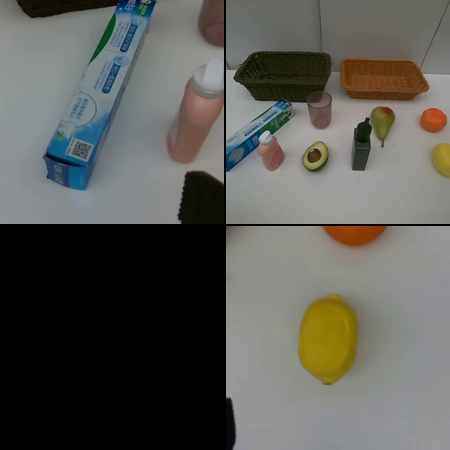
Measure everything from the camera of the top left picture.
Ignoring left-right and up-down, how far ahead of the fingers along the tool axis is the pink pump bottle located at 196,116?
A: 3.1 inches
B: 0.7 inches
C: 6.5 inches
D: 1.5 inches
C
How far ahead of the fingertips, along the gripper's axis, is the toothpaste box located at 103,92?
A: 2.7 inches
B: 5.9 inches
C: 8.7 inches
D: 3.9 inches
C
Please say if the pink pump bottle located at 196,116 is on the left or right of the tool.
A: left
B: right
B
